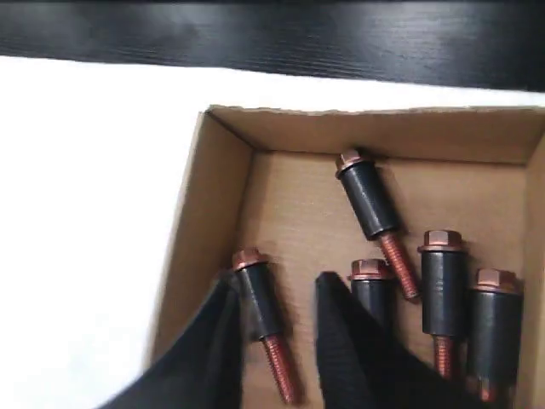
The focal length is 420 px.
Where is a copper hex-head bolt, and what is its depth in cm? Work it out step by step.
Position in the image: (370, 199)
Endpoints: (346, 151), (417, 297)
Apparent size = sqrt((417 - 346)**2 + (297 - 151)**2) = 162 px
Physical size ~ 7.3 cm
Distance = focal length * physical size / apparent size = 420 * 7.3 / 162 = 18.9 cm
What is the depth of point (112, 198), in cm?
25.7
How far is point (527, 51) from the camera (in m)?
0.198
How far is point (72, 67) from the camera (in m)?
0.301
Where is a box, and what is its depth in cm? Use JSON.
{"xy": [462, 170], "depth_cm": 19.4}
